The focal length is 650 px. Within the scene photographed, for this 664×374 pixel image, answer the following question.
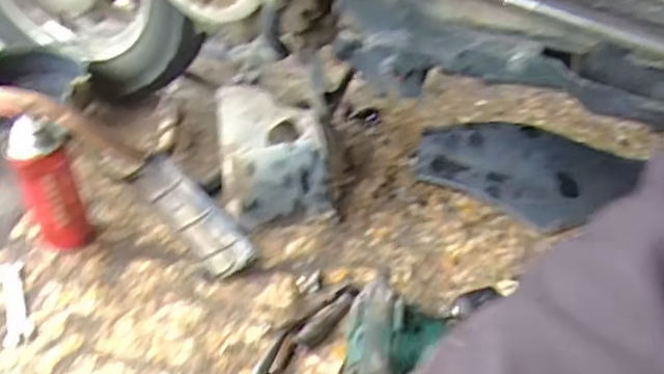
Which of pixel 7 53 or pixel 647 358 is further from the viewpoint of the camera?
pixel 7 53

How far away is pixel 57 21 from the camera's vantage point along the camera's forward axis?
0.975m

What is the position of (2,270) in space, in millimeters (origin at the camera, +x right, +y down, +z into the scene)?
(-380, 96, 752)

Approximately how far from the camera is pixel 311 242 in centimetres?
79.4

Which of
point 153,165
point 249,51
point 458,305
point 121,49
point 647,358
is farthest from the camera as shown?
point 121,49

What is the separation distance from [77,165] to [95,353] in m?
0.256

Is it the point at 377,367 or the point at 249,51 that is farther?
the point at 249,51

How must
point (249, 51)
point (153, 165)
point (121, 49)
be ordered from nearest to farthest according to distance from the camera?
1. point (249, 51)
2. point (153, 165)
3. point (121, 49)

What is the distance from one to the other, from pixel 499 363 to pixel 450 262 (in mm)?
531

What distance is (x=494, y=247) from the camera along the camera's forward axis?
0.795m

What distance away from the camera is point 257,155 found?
2.506ft

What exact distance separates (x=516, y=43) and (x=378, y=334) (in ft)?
0.995

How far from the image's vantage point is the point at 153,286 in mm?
740

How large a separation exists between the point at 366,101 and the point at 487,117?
20.6cm

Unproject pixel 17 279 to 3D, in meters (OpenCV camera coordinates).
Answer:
(-0.358, 0.106, 0.742)

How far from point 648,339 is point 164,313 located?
56.6 centimetres

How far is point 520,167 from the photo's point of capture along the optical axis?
33.12 inches

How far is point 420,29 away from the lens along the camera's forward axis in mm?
632

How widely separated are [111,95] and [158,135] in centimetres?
17.3

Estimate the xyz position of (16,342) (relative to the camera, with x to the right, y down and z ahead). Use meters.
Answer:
(-0.327, 0.161, 0.675)

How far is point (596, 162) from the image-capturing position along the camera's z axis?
83.2 cm

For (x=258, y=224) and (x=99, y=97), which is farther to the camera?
(x=99, y=97)

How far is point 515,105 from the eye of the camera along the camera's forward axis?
3.456ft
